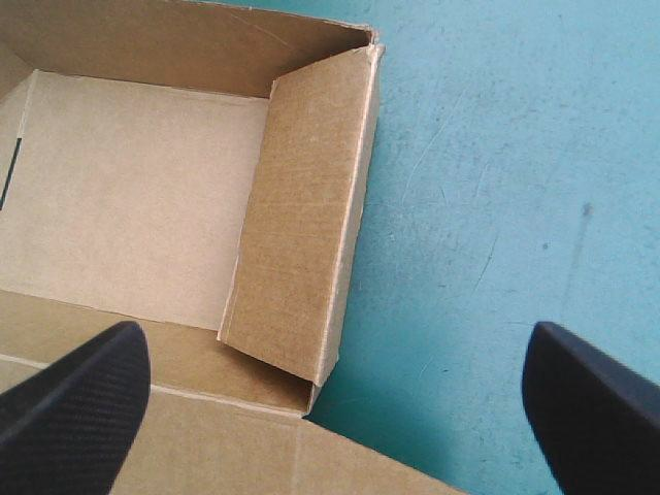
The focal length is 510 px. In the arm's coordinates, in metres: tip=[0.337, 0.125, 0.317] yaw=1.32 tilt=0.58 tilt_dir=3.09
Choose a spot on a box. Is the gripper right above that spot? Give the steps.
Box: pixel (187, 141)
Spot straight below the gripper: (372, 338)
Gap right in the image ≈ -0.142 m
Gap up in the image ≈ 0.145 m
Image right, in the arm's axes = (cos(yaw), sin(yaw)) = (cos(1.32), sin(1.32)) = (0.248, 0.969)
Image up, in the arm's axes = (-sin(yaw), cos(yaw)) = (-0.969, 0.248)
Move = gap right × image right + gap up × image up = -0.142 × (0.248, 0.969) + 0.145 × (-0.969, 0.248) = (-0.176, -0.102) m
Goal = tip + move = (0.337, 0.125) + (-0.176, -0.102) = (0.161, 0.023) m
Length of the move = √((-0.176)² + (-0.102)²) = 0.203 m
Lined up (within 0.02 m)? 0.203 ≥ 0.02, so no
